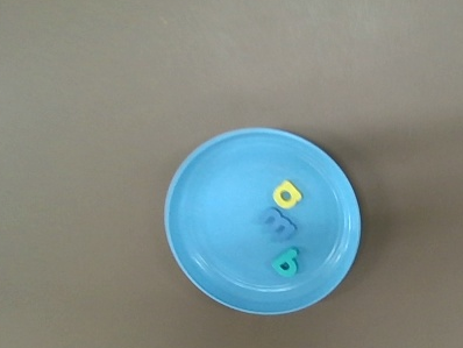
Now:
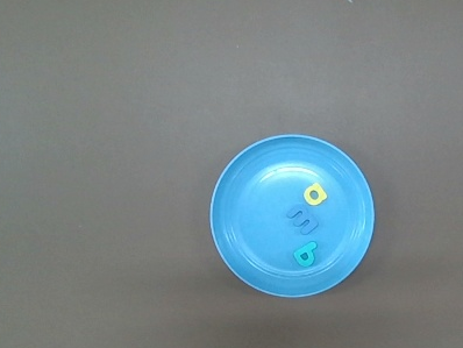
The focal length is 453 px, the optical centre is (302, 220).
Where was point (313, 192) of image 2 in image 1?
[284, 193]
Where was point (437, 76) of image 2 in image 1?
[428, 23]
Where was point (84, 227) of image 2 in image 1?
[38, 255]
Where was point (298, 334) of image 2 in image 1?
[290, 345]
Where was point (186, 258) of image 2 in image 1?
[154, 278]
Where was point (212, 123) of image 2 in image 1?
[153, 122]
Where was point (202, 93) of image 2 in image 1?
[135, 87]
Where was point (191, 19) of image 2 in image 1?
out of view
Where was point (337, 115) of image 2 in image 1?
[303, 93]
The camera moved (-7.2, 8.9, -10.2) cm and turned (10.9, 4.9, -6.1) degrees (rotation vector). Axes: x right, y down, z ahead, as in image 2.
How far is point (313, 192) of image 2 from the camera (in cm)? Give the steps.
In image 1: (284, 193)
Lens distortion: small
Corrected for the turn = (284, 193) rotated by (-10.9, -4.9, 6.1) degrees = (243, 276)
Parallax in y = 276 − 192 = 84 px
Pixels from centre = 276 − 220 = 56 px
Depth = (focal length × move down − pixels from centre × move ahead) / parallax = (453 × 8.9 − 56 × (-10.2)) / 84 = (4031.7 − (-571.2)) / 84 = 4602.9 / 84 = 54.8 cm
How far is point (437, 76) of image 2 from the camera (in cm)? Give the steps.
In image 1: (428, 23)
Lens distortion: small
Corrected for the turn = (428, 23) rotated by (-10.9, -4.9, 6.1) degrees = (395, 133)
Parallax in y = 133 − 76 = 57 px
Pixels from centre = 133 − 220 = -87 px
Depth = (focal length × move down − pixels from centre × move ahead) / parallax = (453 × 8.9 − (-87) × (-10.2)) / 57 = (4031.7 − 887.4) / 57 = 3144.3 / 57 = 55.2 cm
